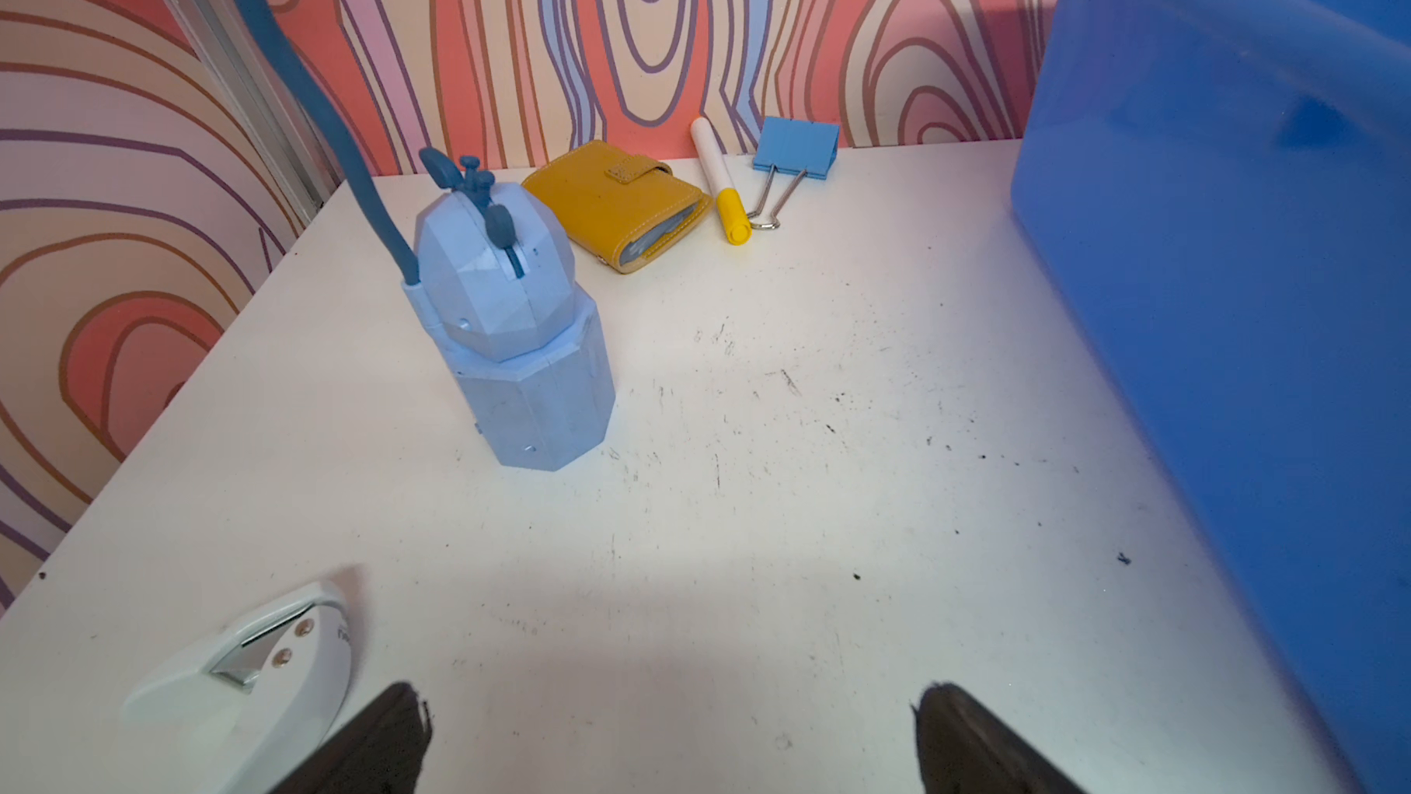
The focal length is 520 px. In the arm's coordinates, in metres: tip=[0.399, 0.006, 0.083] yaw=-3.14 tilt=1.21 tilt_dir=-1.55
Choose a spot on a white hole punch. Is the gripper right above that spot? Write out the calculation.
White hole punch: at (246, 680)
Going straight down, the gripper lands at: (685, 790)
Gap right in the picture ≈ -0.141 m
Gap up in the picture ≈ 0.028 m
Picture right, in the arm's axes = (cos(yaw), sin(yaw)) = (cos(-3.14), sin(-3.14)) = (-1.000, -0.002)
Picture up, in the arm's axes = (-sin(yaw), cos(yaw)) = (0.002, -1.000)
Move = gap right × picture right + gap up × picture up = -0.141 × (-1.000, -0.002) + 0.028 × (0.002, -1.000) = (0.141, -0.028) m
Target = tip + move = (0.399, 0.006) + (0.141, -0.028) = (0.540, -0.022) m
Distance to move = √(0.141² + (-0.028)²) = 0.144 m
Lined up (within 0.02 m)? 0.144 ≥ 0.02, so no
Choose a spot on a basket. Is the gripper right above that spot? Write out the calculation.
Basket: at (1250, 323)
Going straight down, the gripper lands at: (685, 790)
Gap right in the picture ≈ 0.163 m
Gap up in the picture ≈ 0.088 m
Picture right, in the arm's axes = (cos(yaw), sin(yaw)) = (cos(-3.14), sin(-3.14)) = (-1.000, -0.002)
Picture up, in the arm's axes = (-sin(yaw), cos(yaw)) = (0.002, -1.000)
Move = gap right × picture right + gap up × picture up = 0.163 × (-1.000, -0.002) + 0.088 × (0.002, -1.000) = (-0.163, -0.088) m
Target = tip + move = (0.399, 0.006) + (-0.163, -0.088) = (0.236, -0.082) m
Distance to move = √((-0.163)² + (-0.088)²) = 0.185 m
Lined up (within 0.02 m)? 0.185 ≥ 0.02, so no
